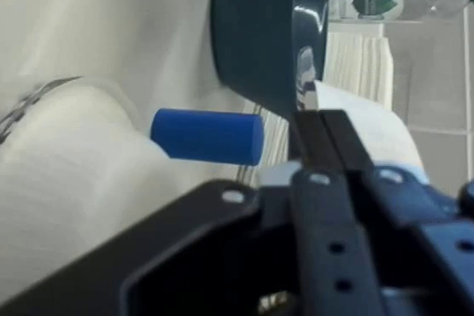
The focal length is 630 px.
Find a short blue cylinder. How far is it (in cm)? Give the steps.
Pixel: (207, 134)
Edge pixels: (150, 133), (263, 141)
Apparent size = sqrt((263 - 150)^2 + (141 - 133)^2) = 113 px
Physical size: about 6.5 cm
Distance from the camera = focal length * physical size / apparent size = 630 * 6.5 / 113 = 36.2 cm
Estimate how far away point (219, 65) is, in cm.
47.7
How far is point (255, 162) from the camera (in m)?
0.350
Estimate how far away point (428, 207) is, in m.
0.115
